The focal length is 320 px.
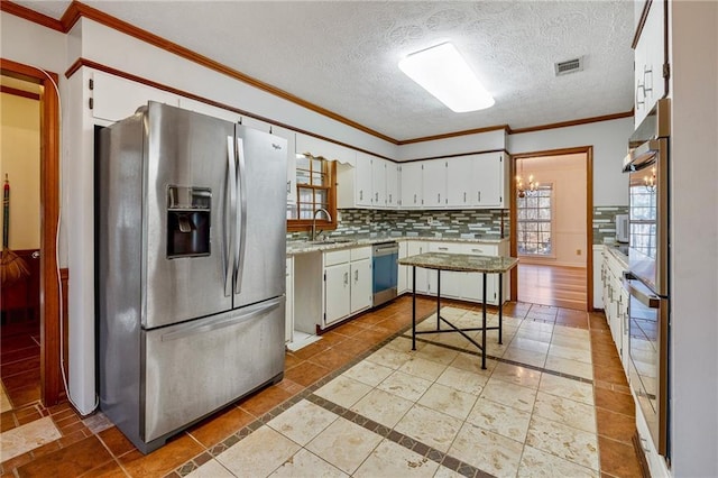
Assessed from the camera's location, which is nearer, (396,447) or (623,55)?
(396,447)

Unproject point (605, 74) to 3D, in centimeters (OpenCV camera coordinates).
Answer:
(218, -146, 287)

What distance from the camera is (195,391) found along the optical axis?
6.14 ft

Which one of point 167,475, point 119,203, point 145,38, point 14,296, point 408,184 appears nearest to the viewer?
point 167,475

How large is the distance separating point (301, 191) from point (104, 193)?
7.67ft

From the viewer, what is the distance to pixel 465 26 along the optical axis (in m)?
2.13

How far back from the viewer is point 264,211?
2223mm

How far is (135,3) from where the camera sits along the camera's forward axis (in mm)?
1921

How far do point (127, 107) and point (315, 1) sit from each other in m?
1.39

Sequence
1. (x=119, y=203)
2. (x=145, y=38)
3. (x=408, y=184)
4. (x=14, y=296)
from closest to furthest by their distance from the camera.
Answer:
1. (x=119, y=203)
2. (x=145, y=38)
3. (x=14, y=296)
4. (x=408, y=184)

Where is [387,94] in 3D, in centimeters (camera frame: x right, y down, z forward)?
(29, -149, 334)

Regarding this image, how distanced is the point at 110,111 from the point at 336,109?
7.56 ft

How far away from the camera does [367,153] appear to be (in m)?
4.68

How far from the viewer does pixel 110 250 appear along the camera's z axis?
75.7 inches

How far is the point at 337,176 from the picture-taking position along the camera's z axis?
4535 millimetres

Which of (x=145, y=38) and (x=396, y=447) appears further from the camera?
(x=145, y=38)

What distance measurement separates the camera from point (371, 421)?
6.42 feet

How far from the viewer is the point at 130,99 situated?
7.03 ft

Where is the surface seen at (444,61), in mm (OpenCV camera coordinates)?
(642, -1331, 2424)

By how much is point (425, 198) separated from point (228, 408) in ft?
13.1

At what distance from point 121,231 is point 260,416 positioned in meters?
1.37

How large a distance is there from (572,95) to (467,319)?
2672 millimetres

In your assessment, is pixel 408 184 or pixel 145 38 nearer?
pixel 145 38
